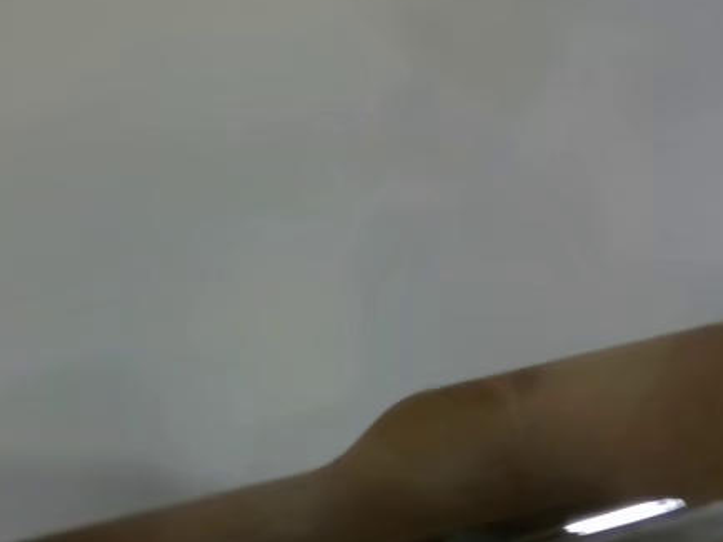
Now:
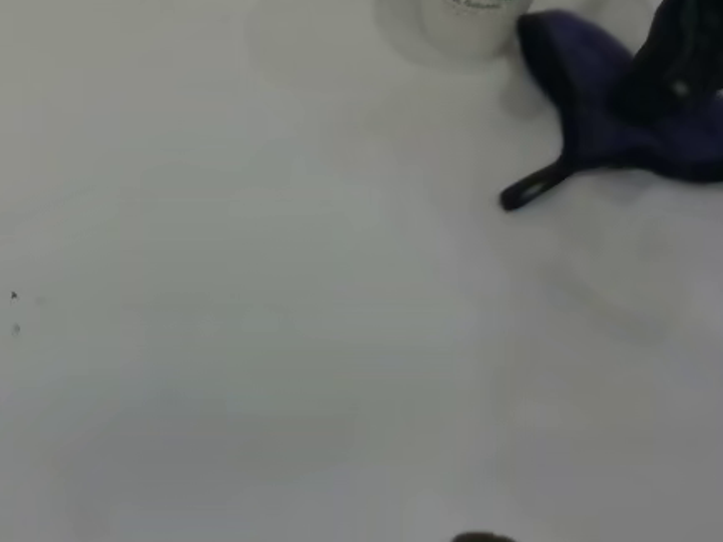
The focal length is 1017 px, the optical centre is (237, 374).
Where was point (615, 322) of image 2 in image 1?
[489, 80]
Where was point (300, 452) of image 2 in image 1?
[164, 248]
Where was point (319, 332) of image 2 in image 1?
[177, 105]
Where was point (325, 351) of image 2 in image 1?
[185, 128]
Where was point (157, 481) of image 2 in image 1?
[15, 288]
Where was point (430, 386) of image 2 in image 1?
[297, 164]
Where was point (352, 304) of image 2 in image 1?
[212, 68]
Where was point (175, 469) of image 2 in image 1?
[34, 274]
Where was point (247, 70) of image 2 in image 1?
out of view
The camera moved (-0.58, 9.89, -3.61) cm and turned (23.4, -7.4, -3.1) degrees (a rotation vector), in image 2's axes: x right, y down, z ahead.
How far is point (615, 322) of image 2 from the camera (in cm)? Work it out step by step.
Match in image 1: (489, 80)
Lens distortion: small
Corrected for the turn = (489, 80) rotated by (-23.4, 7.4, 3.1) degrees = (630, 519)
Disparity in y = 519 - 322 = 197 px
Pixels from centre = 519 - 374 = 145 px
Depth = (focal length × move down - pixels from centre × move ahead) / disparity = (1017 × 9.89 - 145 × (-3.61)) / 197 = (10058.13 - (-523.45)) / 197 = 10581.58 / 197 = 53.7 cm
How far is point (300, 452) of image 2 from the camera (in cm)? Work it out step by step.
Match in image 1: (164, 248)
Lens distortion: small
Corrected for the turn = (164, 248) rotated by (-23.4, 7.4, 3.1) degrees = (293, 672)
Disparity in y = 672 - 452 = 220 px
Pixels from centre = 672 - 374 = 298 px
Depth = (focal length × move down - pixels from centre × move ahead) / disparity = (1017 × 9.89 - 298 × (-3.61)) / 220 = (10058.13 - (-1075.78)) / 220 = 11133.91 / 220 = 50.6 cm
